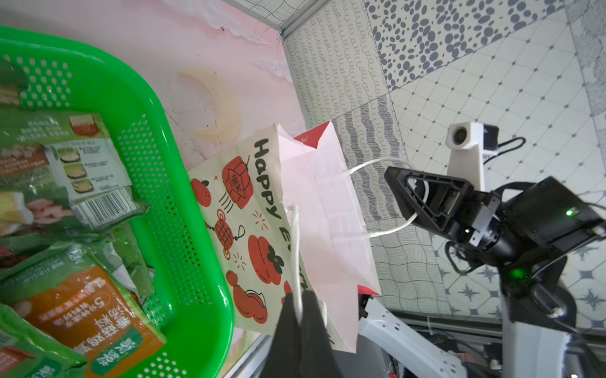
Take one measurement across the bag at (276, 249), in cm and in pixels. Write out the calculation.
Physical size ≈ 19.2 cm
Edge pixels: (221, 267), (364, 223)
Size in the image = √((364 − 221)² + (267 − 223)²) = 150 px
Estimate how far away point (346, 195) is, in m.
0.264
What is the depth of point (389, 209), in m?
0.686
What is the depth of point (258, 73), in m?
0.576
